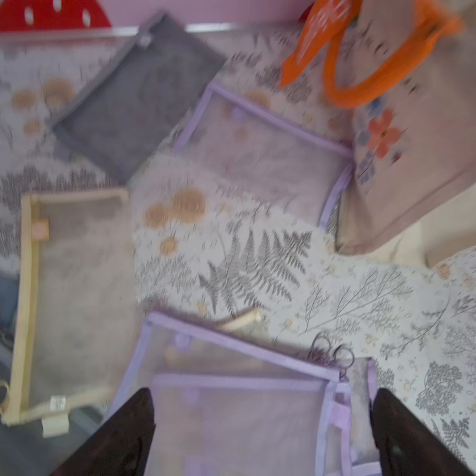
Query: Estimate the camera's range to the grey pouch. Reply in plain English.
Result: The camera sees the grey pouch at a depth of 14.4 in.
Query: Looking at the picture, what's the actual width of the grey pouch? Reply in plain English.
Result: From the image, the width of the grey pouch is estimated at 4.8 in.
Query: Before I go further, how long is the grey pouch? Reply in plain English.
Result: In the real world, the longest dimension of the grey pouch is about 9.0 in.
